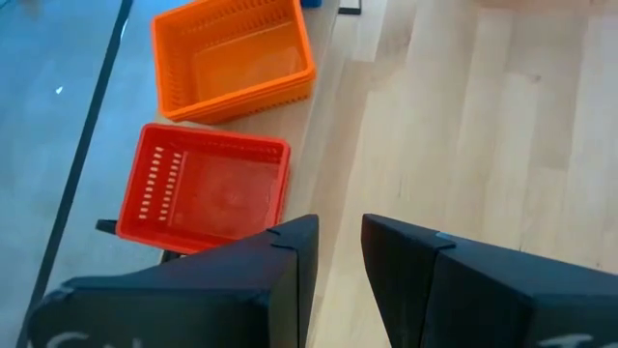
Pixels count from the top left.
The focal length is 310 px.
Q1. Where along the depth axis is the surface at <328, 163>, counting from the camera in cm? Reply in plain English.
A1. 48.2 cm.

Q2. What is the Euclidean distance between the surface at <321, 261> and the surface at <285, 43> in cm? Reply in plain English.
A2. Roughly 29.5 cm.

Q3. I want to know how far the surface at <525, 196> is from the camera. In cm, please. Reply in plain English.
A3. It's 41.8 cm away.

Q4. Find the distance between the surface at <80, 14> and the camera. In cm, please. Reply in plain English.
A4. About 178.5 cm from the camera.

